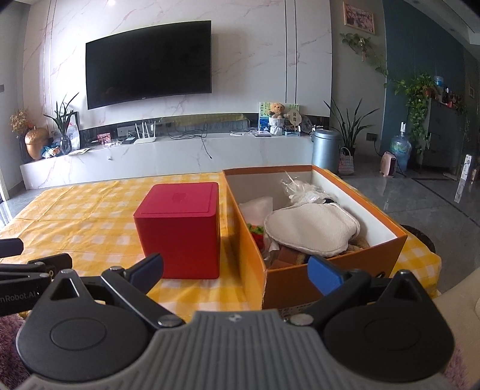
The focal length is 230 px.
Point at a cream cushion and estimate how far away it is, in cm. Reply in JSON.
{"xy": [312, 228], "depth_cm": 33.0}
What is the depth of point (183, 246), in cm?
30.8
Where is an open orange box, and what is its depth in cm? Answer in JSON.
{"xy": [399, 243], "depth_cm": 24.2}
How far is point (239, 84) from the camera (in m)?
1.83
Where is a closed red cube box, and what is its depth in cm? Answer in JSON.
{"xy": [180, 231], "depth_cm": 29.6}
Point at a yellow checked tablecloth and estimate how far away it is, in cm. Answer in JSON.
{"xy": [90, 216], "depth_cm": 49.9}
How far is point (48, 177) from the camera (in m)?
1.71
